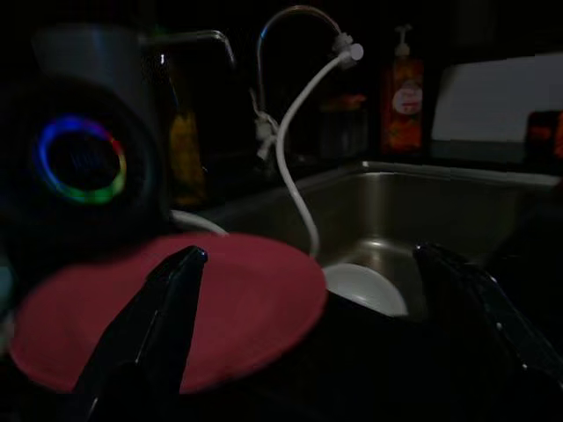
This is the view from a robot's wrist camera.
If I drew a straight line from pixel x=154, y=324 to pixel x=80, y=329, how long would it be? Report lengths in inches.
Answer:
7.7 inches
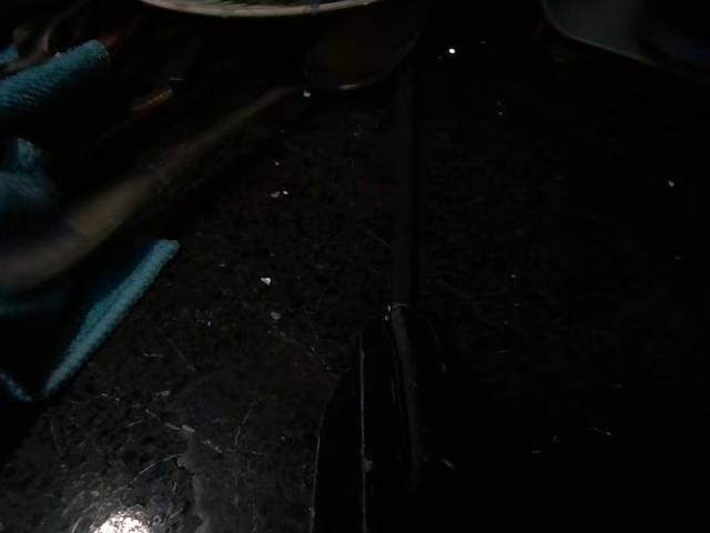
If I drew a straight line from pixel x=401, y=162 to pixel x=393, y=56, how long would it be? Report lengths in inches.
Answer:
1.8 inches
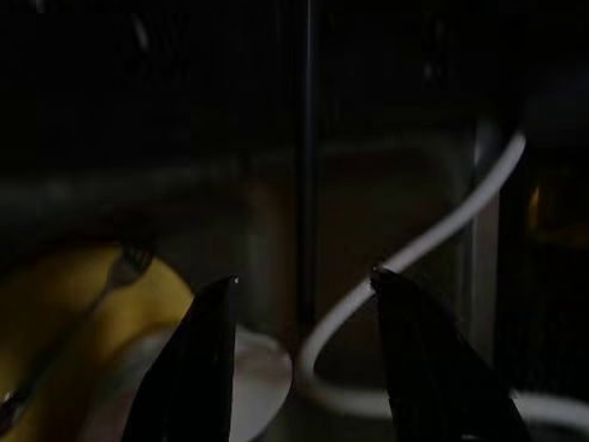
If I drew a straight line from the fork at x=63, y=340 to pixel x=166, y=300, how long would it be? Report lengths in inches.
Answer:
2.2 inches
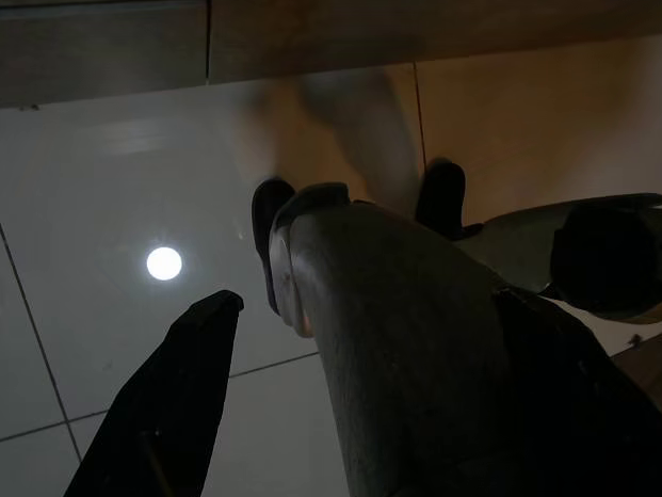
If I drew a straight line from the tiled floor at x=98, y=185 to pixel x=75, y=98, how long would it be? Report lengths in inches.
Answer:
4.1 inches
